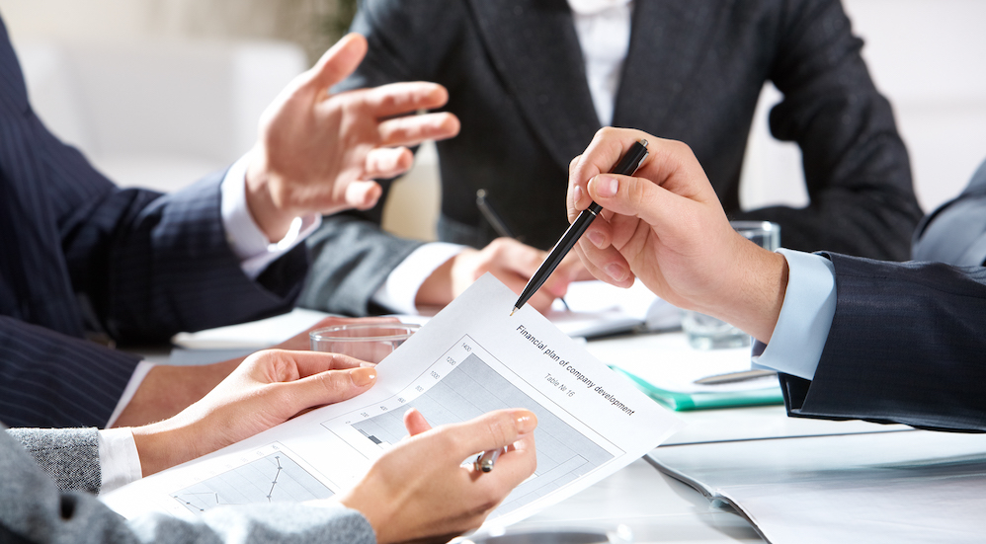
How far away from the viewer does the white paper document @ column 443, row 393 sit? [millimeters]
680
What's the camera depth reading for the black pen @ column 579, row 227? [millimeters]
710
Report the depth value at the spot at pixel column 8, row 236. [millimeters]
1019
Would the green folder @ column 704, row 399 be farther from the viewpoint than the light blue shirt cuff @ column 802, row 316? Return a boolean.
True
